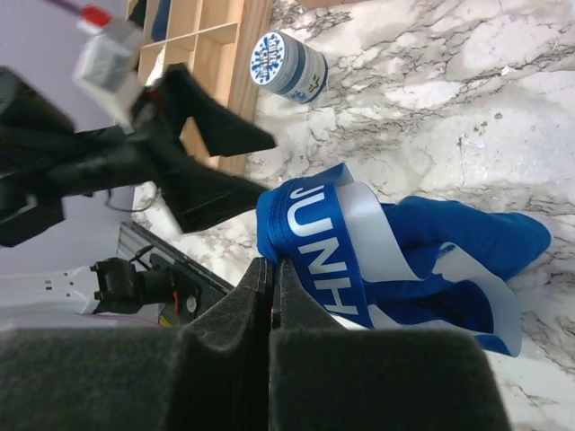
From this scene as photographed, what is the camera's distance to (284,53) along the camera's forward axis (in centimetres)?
37.7

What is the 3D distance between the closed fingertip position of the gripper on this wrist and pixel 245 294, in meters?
0.052

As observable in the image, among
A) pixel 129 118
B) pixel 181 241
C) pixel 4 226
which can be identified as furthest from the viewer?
pixel 181 241

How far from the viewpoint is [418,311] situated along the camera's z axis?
180mm

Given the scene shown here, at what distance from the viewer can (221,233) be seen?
1.876 ft

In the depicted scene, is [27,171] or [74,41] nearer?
[27,171]

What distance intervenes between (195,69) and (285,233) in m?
0.507

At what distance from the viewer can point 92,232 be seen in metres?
0.839

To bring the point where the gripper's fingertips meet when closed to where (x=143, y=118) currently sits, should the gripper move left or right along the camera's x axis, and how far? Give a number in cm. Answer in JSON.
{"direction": "left", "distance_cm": 11.2}

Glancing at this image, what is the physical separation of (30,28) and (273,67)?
595 mm

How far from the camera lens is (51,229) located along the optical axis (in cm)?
77.7

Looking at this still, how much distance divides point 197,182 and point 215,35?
0.363 m

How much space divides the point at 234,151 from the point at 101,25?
0.174 m

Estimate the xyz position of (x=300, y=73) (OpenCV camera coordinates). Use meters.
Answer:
(0.012, -0.163, 0.396)

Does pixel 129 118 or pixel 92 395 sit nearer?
pixel 92 395

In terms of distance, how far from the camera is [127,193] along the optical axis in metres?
0.861

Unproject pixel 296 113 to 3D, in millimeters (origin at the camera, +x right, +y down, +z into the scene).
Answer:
(7, -137, 460)

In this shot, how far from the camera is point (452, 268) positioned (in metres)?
0.180

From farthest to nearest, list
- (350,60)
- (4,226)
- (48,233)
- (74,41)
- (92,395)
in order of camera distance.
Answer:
(48,233) > (74,41) > (350,60) > (4,226) > (92,395)

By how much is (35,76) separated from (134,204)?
31.6cm

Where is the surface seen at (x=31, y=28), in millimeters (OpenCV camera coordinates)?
(-500, -367, 674)

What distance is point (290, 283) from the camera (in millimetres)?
107

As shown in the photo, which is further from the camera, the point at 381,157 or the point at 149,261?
the point at 149,261

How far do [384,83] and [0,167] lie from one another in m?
0.357

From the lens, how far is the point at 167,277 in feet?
2.131

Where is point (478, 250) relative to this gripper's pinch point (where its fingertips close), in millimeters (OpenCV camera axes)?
(110, -2, 45)

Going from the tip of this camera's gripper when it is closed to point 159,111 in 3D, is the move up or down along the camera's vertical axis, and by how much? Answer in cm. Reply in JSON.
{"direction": "up", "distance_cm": 11.1}
